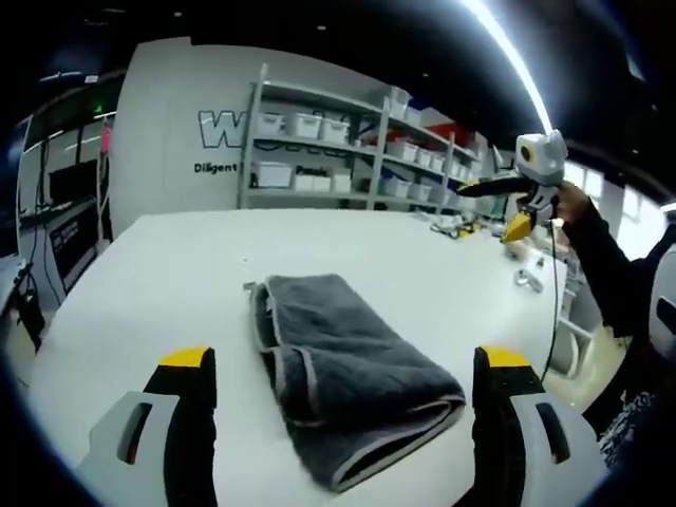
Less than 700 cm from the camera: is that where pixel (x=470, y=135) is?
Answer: yes
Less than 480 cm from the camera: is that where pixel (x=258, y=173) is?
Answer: yes
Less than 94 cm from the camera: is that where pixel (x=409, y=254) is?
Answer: yes
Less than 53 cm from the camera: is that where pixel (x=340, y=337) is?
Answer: yes
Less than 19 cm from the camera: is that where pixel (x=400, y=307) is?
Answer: no
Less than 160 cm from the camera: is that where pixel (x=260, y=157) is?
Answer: no
